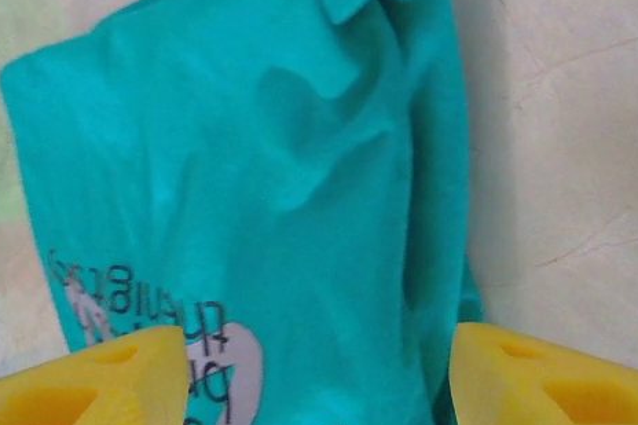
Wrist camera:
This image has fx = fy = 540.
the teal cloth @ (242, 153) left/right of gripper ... left
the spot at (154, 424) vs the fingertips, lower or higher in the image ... lower
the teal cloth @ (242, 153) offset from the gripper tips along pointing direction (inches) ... 2.8
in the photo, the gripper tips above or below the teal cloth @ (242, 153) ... below
